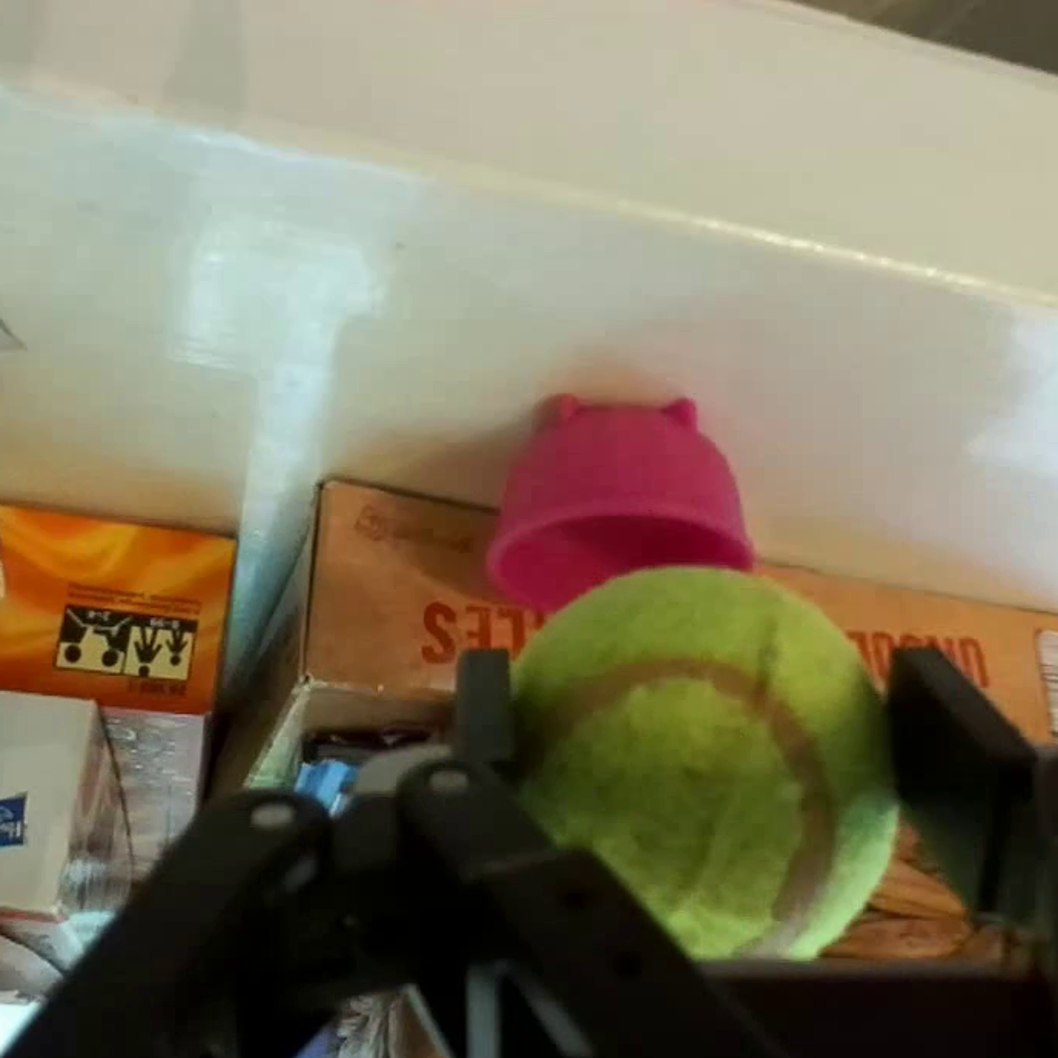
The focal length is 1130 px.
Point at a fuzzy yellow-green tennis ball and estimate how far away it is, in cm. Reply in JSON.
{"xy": [696, 696], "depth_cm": 14.9}
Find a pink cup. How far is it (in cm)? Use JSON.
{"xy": [621, 501], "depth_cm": 22.2}
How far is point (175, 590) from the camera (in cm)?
30.1
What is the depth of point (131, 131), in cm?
18.2
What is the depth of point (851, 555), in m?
0.32
